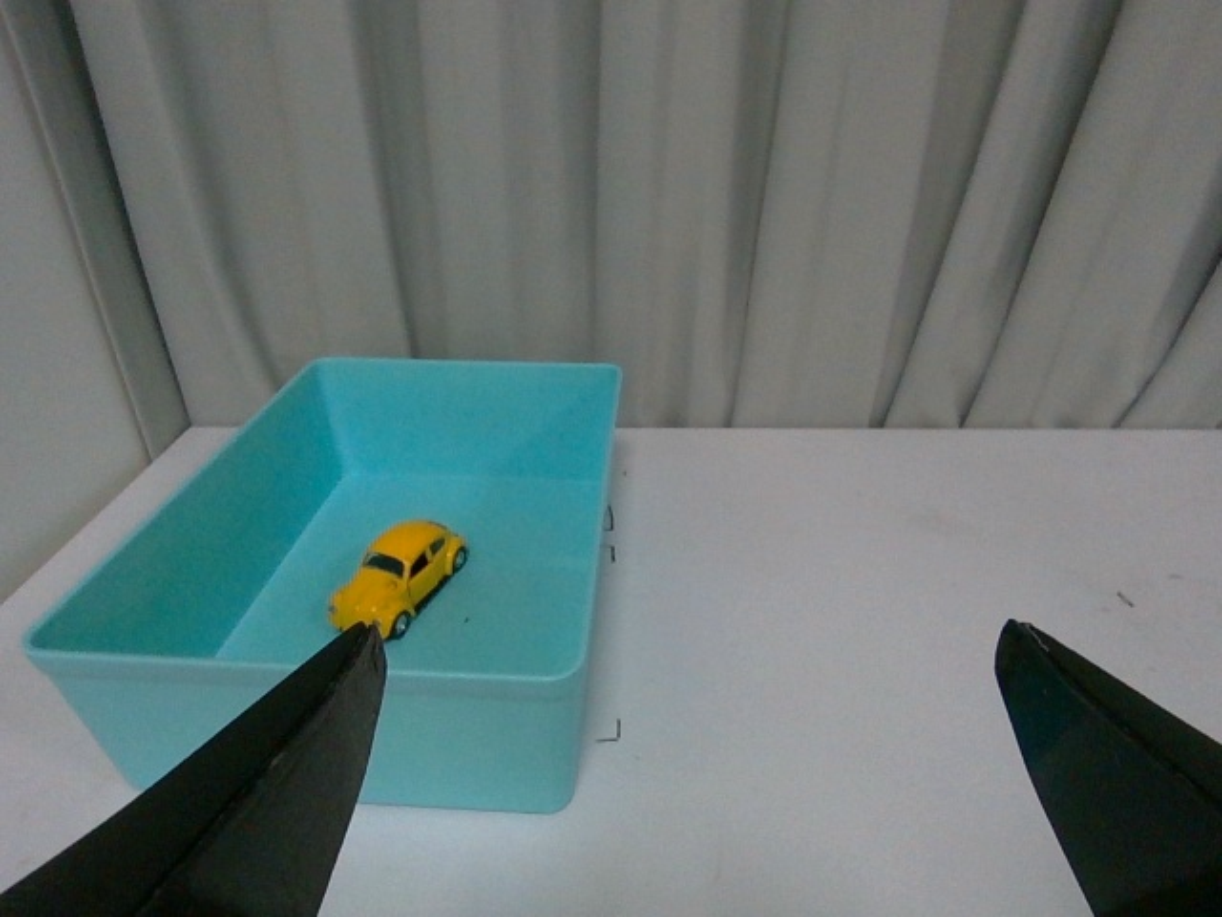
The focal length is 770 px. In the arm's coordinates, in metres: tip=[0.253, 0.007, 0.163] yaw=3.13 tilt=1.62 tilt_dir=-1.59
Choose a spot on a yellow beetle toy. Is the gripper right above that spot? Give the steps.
Yellow beetle toy: pixel (398, 575)
Spot straight below the gripper: below the image
Gap right in the image ≈ -0.125 m
Gap up in the image ≈ 0.280 m
Image right, in the arm's axes = (cos(yaw), sin(yaw)) = (cos(3.13), sin(3.13)) = (-1.000, 0.012)
Image up, in the arm's axes = (-sin(yaw), cos(yaw)) = (-0.012, -1.000)
Move = gap right × image right + gap up × image up = -0.125 × (-1.000, 0.012) + 0.280 × (-0.012, -1.000) = (0.122, -0.282) m
New position = tip + move = (0.253, 0.007) + (0.122, -0.282) = (0.375, -0.275) m
Length of the move = √(0.122² + (-0.282)²) = 0.307 m
Lined up (within 0.02 m)? 0.307 ≥ 0.02, so no
